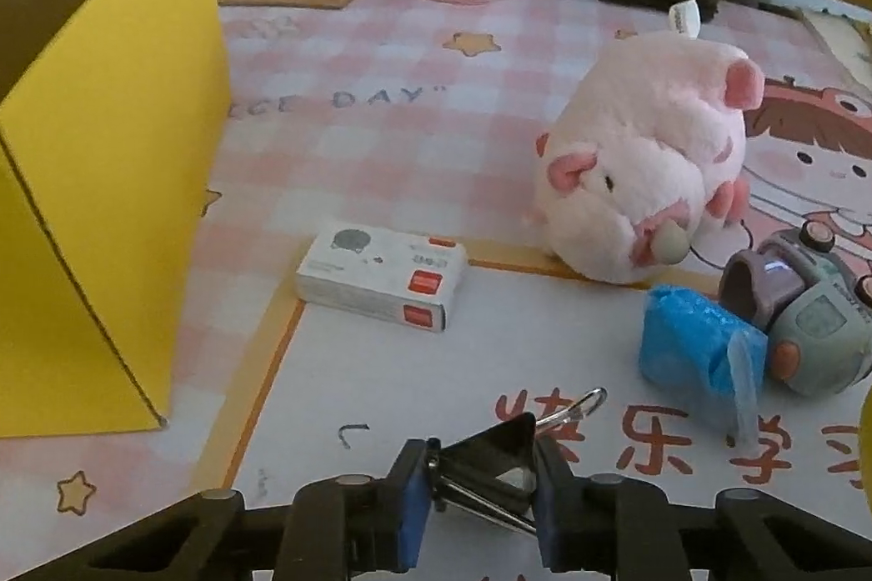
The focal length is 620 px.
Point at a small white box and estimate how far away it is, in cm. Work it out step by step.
Position in the image: (383, 282)
Opposite edges: (371, 317), (391, 230)
Size in the image = √((391 - 371)² + (317 - 230)²) = 89 px
Real size ≈ 3.2 cm
Depth = focal length × real size / size in the image = 620 × 3.2 / 89 = 22.3 cm
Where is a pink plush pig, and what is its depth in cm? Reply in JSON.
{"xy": [642, 195], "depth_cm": 19.6}
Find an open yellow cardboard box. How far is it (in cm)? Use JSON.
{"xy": [25, 228], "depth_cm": 11.2}
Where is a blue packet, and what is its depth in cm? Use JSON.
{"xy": [700, 353], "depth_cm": 17.7}
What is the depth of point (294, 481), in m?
0.172
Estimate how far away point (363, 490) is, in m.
0.100
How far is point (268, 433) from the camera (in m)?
0.183
